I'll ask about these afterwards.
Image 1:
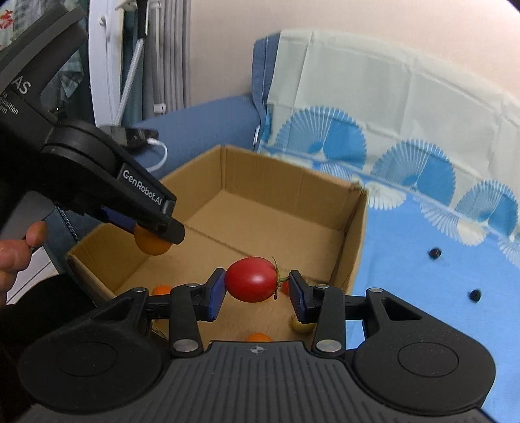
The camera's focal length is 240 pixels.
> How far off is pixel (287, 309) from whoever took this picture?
30.5 centimetres
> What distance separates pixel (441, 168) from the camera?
53.9 centimetres
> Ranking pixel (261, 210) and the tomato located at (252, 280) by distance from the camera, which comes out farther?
pixel (261, 210)
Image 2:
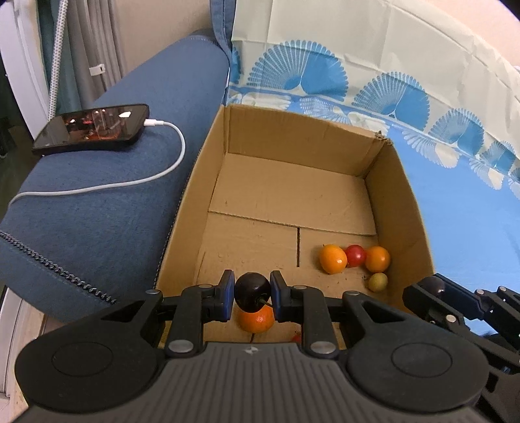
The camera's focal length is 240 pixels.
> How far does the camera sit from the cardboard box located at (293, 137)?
37.9 centimetres
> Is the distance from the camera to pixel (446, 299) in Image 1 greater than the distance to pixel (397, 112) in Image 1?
no
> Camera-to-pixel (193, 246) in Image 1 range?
38.2 centimetres
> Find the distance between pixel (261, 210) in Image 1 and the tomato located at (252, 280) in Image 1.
34.6 centimetres
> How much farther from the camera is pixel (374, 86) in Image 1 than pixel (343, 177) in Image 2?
12.3 centimetres
